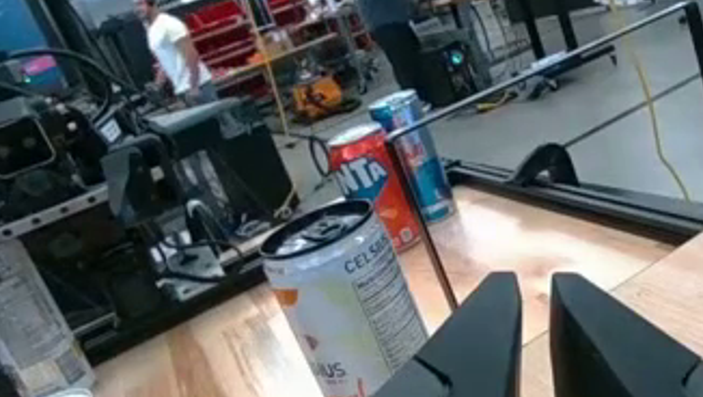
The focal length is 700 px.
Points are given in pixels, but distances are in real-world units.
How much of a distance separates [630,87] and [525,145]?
35.48 inches

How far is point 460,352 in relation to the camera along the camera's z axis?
2.99 inches

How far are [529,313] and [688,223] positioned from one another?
13.8 cm

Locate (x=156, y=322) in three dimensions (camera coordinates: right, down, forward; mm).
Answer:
(-194, 126, 760)

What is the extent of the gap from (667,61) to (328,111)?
2.425 metres

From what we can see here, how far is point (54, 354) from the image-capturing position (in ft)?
2.185

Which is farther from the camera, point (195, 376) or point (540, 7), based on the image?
point (540, 7)

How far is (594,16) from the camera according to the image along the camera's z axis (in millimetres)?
5405

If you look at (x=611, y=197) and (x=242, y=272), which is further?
(x=242, y=272)

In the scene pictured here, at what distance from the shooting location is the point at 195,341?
2.293ft

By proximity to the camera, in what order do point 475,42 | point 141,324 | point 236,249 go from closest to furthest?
point 141,324
point 236,249
point 475,42

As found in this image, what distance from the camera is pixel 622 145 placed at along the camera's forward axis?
3.302 meters

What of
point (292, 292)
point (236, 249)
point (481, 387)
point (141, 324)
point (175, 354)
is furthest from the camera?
point (236, 249)

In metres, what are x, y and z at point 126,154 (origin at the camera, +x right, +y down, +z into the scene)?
(-0.166, -0.034, 0.565)

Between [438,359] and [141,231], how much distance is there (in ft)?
2.315

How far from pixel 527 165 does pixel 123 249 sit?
0.411 meters

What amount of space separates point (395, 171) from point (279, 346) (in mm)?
198

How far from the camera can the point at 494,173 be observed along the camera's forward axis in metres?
0.767

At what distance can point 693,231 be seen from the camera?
47.9 centimetres

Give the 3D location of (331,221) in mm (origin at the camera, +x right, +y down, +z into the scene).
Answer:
(-8, 10, 331)

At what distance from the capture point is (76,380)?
67.7 centimetres

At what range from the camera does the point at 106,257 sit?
0.741 metres

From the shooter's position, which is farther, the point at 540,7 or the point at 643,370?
the point at 540,7
